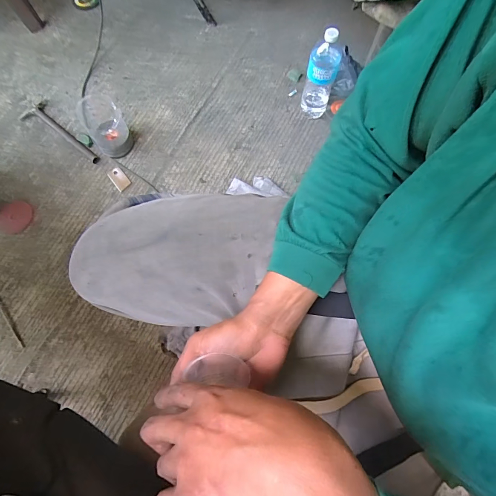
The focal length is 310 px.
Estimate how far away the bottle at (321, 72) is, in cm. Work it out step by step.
Edges: (334, 26), (309, 117)
Real size ~ 25.4 cm
Size in the image = sqrt((334 - 309)**2 + (117 - 26)**2) = 94 px
Distance = focal length * real size / size in the image = 310 * 25.4 / 94 = 83.8 cm
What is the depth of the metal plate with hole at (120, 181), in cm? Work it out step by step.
Edges: (112, 169), (126, 188)
Real size ~ 6.8 cm
Size in the image = sqrt((126 - 112)**2 + (188 - 169)**2) = 24 px
Distance = focal length * real size / size in the image = 310 * 6.8 / 24 = 87.8 cm
